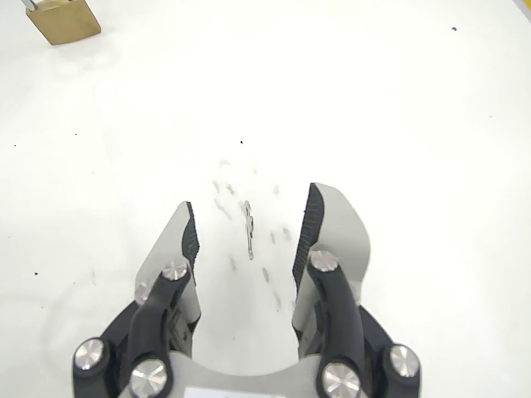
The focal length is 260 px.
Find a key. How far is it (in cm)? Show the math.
Pixel: (249, 228)
Edges: (247, 200), (253, 259)
Apparent size = √((253 - 247)² + (259 - 200)²) = 59 px
Physical size ≈ 3.8 cm
Distance = focal length × physical size / apparent size = 260 × 3.8 / 59 = 16.7 cm
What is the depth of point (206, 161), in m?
0.18
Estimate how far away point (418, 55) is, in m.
0.20
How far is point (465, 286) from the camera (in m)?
0.15
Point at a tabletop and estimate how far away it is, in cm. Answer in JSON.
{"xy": [372, 93], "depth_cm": 18.9}
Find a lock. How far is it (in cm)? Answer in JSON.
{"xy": [64, 23], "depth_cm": 20.0}
